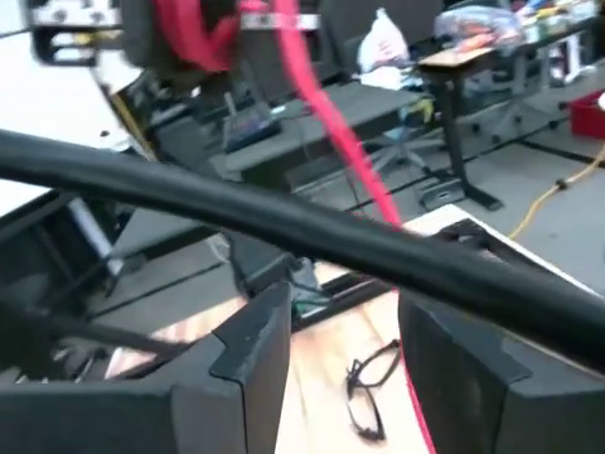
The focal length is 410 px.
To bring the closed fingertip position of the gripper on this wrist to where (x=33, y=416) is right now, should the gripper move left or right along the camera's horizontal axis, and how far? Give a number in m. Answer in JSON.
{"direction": "left", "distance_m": 0.036}

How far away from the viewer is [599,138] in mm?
2492

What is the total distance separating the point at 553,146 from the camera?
263.2cm

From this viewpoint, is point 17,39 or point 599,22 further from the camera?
point 17,39

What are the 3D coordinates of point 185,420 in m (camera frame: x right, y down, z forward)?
(-0.011, 0.019, 0.040)

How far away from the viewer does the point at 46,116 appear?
2616 mm

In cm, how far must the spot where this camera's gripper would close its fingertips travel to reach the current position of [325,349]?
53.0

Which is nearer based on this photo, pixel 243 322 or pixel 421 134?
pixel 243 322

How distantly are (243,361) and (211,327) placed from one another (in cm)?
75.2

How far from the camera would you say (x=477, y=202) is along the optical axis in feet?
7.820

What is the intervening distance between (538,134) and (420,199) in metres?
1.100

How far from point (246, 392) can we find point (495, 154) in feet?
10.351

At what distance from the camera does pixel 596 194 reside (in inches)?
79.44

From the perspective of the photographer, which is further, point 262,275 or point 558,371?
point 262,275

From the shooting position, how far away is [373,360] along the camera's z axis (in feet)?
1.831

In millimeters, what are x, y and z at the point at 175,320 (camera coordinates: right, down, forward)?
(-756, 562, 2439)

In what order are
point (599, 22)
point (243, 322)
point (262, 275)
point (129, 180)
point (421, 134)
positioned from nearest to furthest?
point (129, 180) → point (243, 322) → point (262, 275) → point (599, 22) → point (421, 134)

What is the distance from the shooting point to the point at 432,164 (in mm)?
3020

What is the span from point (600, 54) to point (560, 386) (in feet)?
14.855

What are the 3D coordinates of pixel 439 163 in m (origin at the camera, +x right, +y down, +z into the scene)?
(1.016, -0.472, 2.999)

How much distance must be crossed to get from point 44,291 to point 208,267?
118.0 cm

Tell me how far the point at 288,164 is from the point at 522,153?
2.391 m

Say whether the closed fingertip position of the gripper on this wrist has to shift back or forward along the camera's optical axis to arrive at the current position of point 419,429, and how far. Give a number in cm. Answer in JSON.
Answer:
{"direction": "forward", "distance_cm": 33.7}

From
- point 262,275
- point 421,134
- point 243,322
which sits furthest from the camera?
point 421,134

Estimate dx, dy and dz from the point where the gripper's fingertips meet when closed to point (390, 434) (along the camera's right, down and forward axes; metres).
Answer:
(0.087, 0.216, 0.347)

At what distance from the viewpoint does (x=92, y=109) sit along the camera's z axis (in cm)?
286.2

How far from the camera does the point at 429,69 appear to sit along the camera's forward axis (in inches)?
86.72
